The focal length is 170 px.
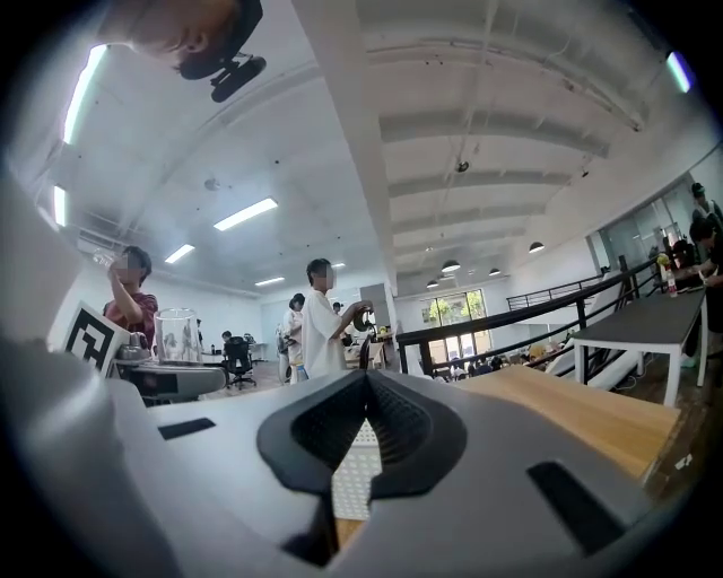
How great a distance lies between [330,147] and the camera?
2.09 metres

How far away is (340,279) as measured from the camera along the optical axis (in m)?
5.87

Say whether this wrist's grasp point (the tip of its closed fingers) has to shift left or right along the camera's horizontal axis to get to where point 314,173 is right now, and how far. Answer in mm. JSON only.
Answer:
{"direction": "left", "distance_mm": 860}

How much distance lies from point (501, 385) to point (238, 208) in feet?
14.20

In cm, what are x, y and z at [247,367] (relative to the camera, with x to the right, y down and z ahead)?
(-254.3, 174.9, 304.9)

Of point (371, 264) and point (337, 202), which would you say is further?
point (371, 264)

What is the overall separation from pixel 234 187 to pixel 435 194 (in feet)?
13.13

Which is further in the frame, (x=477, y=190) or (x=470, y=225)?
(x=470, y=225)

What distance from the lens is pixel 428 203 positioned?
371.1cm

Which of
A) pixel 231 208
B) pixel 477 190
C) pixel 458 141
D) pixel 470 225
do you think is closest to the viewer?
pixel 458 141

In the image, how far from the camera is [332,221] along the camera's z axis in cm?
395.9

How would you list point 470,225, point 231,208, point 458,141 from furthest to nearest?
1. point 470,225
2. point 231,208
3. point 458,141

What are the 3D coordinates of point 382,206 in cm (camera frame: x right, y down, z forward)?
(14.8, -74.2, 149.0)

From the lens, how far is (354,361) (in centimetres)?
164.4

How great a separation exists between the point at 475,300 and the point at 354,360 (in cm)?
598.9

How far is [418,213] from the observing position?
408.4cm

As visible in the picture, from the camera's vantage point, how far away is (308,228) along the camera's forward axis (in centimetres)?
401.7

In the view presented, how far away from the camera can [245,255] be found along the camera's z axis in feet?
14.92

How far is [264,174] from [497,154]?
13.733 feet

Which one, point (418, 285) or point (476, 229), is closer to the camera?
point (476, 229)

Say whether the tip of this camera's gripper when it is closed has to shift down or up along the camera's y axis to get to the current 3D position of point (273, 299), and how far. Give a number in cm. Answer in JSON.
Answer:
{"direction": "down", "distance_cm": 46.0}

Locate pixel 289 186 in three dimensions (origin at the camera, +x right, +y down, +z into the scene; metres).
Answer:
(-1.369, -1.782, 2.662)

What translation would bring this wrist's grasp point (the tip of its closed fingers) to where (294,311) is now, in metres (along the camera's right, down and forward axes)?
(-0.997, 0.293, 2.163)

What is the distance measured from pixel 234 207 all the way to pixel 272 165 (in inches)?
52.21

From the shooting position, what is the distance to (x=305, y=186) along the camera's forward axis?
2.75 m

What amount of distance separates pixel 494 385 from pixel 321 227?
14.253 feet

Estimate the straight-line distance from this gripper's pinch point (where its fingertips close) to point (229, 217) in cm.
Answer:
284.0
